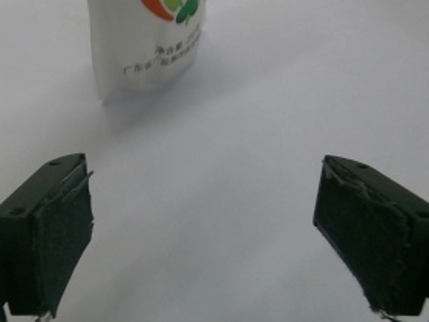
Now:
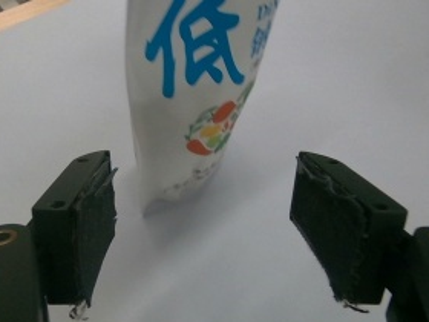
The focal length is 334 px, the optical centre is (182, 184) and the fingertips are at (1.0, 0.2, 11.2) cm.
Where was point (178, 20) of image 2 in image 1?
out of view
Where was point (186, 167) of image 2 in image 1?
[146, 40]
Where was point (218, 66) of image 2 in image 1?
out of view
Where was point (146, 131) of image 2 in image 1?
out of view
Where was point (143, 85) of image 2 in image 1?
out of view
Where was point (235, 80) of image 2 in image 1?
out of view
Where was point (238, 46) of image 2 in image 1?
out of view
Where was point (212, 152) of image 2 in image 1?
[174, 19]
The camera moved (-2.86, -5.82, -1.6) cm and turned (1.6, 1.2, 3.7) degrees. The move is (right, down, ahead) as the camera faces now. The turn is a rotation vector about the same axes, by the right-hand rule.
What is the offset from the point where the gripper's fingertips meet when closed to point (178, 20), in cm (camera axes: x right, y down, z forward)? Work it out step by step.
Match in image 1: out of view, so can't triangulate
Depth ≈ 11.9 cm
Right of the camera = (x - centre x) · depth / focal length = (178 - 182) · 11.9 / 334 = -0.1 cm
Down from the camera = (y - centre y) · depth / focal length = (20 - 184) · 11.9 / 334 = -5.8 cm
From the fingertips = (right, down, depth) - fingertips = (-0.1, -5.8, 11.9) - (1.0, 0.2, 11.2) = (-1.1, -6.0, 0.7) cm
Is that point where the fingertips would close? no
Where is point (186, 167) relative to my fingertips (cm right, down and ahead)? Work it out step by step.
Match in image 1: (146, 40)
Lens distortion: small
With the camera's turn undone = (146, 40) rotated by (-1.6, -1.2, -3.7) degrees = (131, 53)
Parallax in y = 53 - 167 = -114 px
Pixels from centre = 53 - 184 = -131 px
Depth = (focal length · move down - pixels from centre · move ahead) / parallax = (334 · (-5.82) - (-131) · (-1.6)) / (-114) = (-1943.88 - 209.6) / (-114) = -2153.48 / (-114) = 18.9 cm
Right of the camera = (x - centre x) · depth / focal length = (186 - 182) · 18.9 / 334 = 0.2 cm
Down from the camera = (y - centre y) · depth / focal length = (167 - 184) · 18.9 / 334 = -1.0 cm
From the fingertips = (right, down, depth) - fingertips = (0.2, -1.0, 18.9) - (1.0, 0.2, 11.2) = (-0.8, -1.2, 7.7) cm
Is that point where the fingertips would close? no
